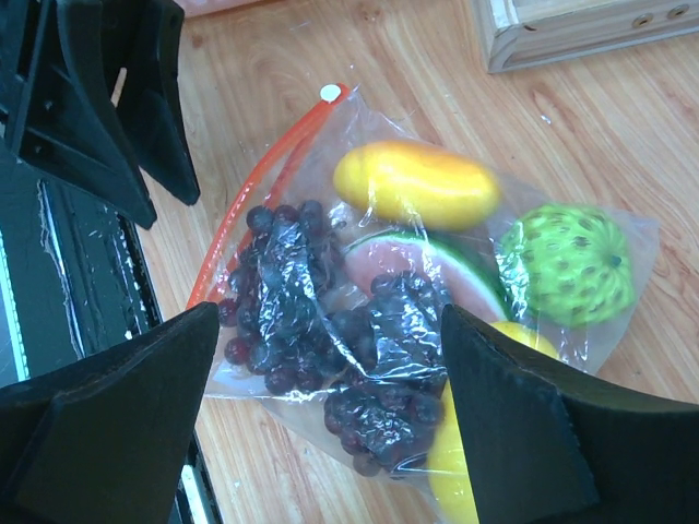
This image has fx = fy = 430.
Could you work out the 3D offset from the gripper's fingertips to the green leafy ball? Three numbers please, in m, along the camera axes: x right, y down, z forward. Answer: 0.124, -0.018, 0.080
